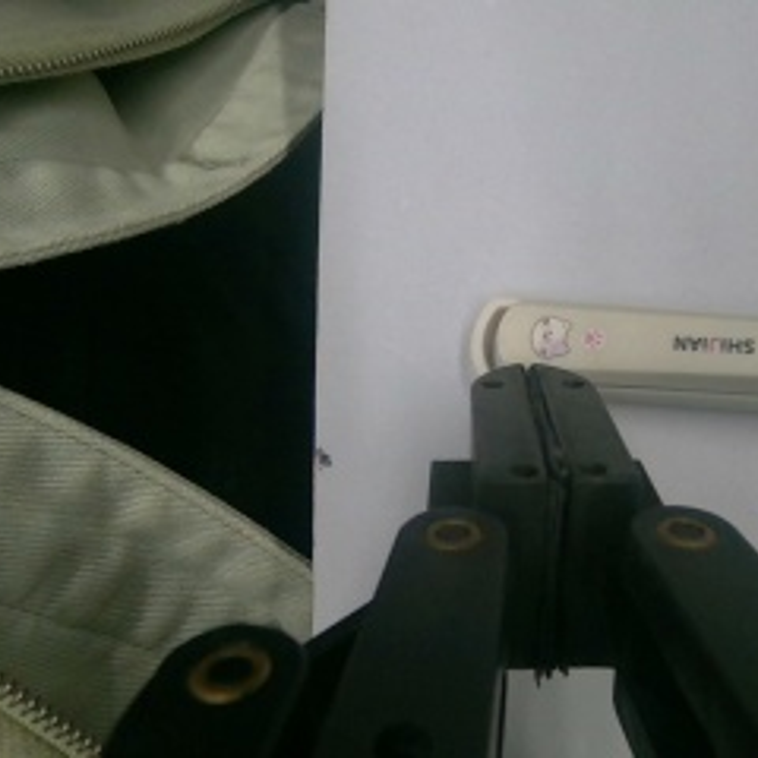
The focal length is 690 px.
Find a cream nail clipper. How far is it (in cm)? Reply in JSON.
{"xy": [705, 358], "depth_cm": 11.2}
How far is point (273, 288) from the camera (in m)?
0.207
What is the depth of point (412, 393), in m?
0.120
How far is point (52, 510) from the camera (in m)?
0.143
